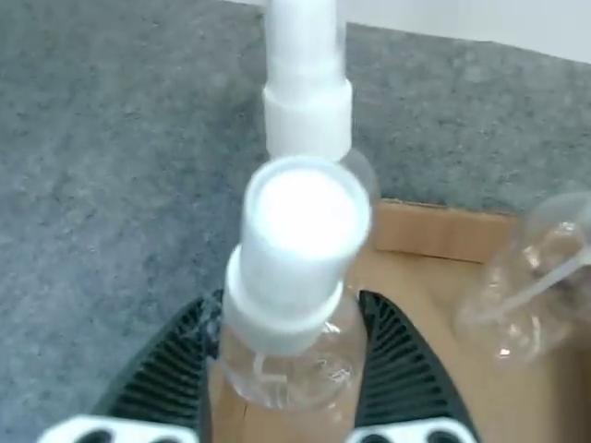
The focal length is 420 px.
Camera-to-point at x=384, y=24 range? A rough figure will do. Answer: ~28 centimetres.
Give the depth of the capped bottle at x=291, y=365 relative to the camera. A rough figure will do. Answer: ~11 centimetres.
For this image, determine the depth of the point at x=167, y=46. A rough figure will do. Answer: ~30 centimetres.
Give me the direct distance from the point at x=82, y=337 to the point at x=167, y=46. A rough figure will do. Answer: ~20 centimetres.
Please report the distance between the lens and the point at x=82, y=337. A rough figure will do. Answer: ~21 centimetres.
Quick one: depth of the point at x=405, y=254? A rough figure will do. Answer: ~20 centimetres.
